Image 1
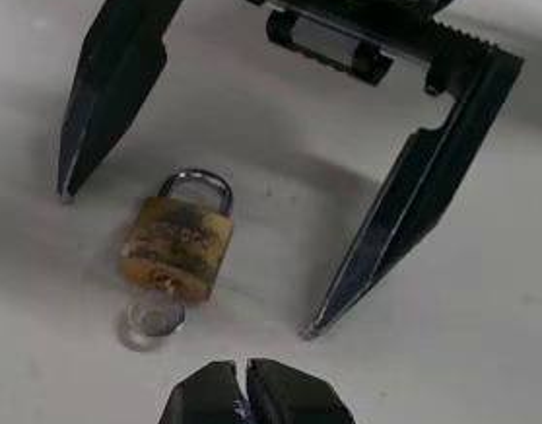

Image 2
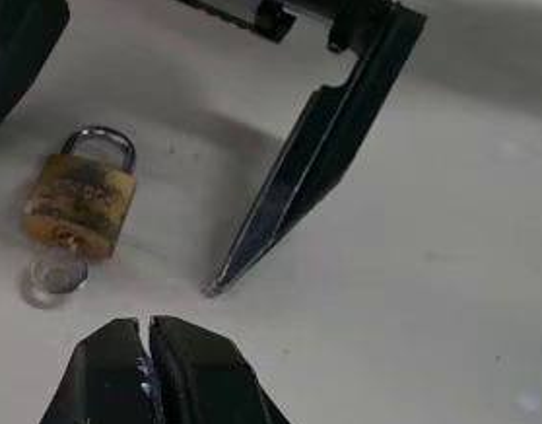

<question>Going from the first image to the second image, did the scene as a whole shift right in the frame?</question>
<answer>no</answer>
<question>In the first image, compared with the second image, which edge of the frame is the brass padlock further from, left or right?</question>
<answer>left</answer>
